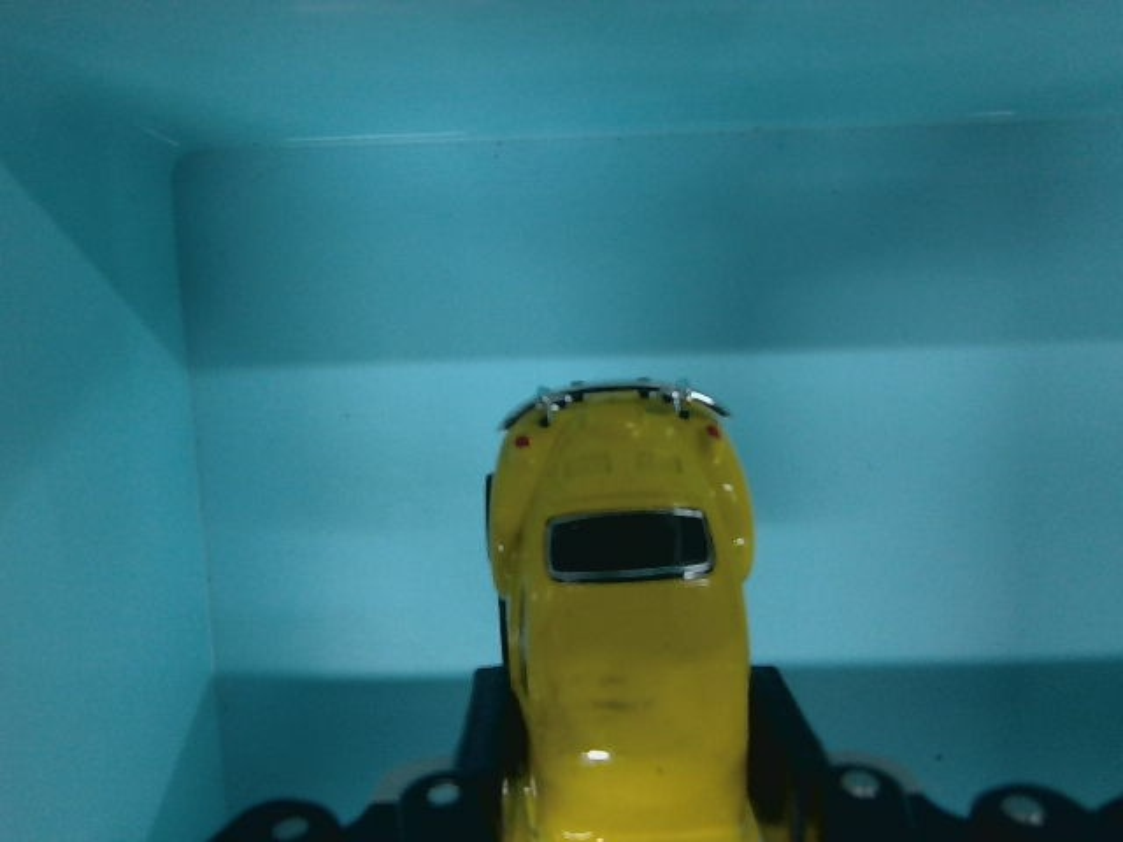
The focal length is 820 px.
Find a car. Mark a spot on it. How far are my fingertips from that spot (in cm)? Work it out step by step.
Where the fingertips would meet: pixel (625, 714), depth ≈ 16.0 cm
Car: pixel (618, 492), depth ≈ 12.9 cm
Ahead = object depth − fingertip depth = 12.9 − 16.0 = -3.1 cm
Right of the fingertips ≈ -0.3 cm
Down from the fingertips ≈ -4.6 cm
Distance = √(ahead² + right² + down²) = √((-3.1)² + (-0.3)² + (-4.6)²) = 5.6 cm
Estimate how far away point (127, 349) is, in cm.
19.5
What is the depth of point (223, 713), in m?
0.234
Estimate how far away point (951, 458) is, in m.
0.224
